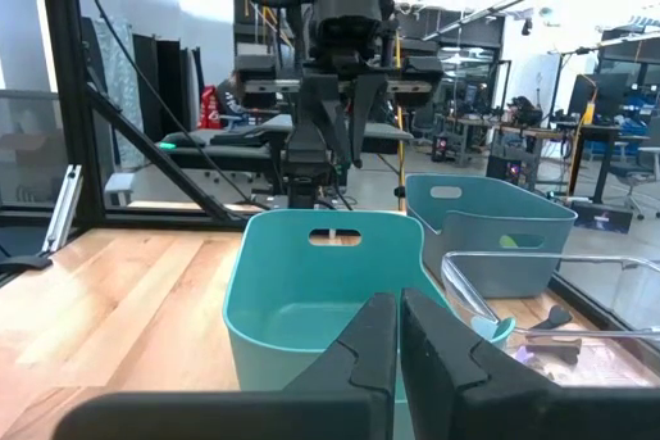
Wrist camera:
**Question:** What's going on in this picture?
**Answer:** A dark gripper points toward plastic bins and a clear container on a wooden work surface, with another robot arm behind them and a busy workshop-like room in the background.

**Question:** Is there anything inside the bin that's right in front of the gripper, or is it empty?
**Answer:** It looks empty.

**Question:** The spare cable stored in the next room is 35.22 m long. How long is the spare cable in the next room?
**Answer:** 35.22 m

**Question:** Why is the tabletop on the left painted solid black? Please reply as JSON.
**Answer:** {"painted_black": false, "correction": "The tabletop on the left is a light wood surface, not painted black."}

**Question:** Check whether the teal bin at (288, 277) lies right of the TCP. (Y/N)
**Answer:** N.

**Question:** how far till the fingertips are even with the teal bin at (288, 277)
Answer in a sentence.
**Answer:** The gripper's remaining advance to be level with the teal bin at (288, 277) is 33.9 cm.

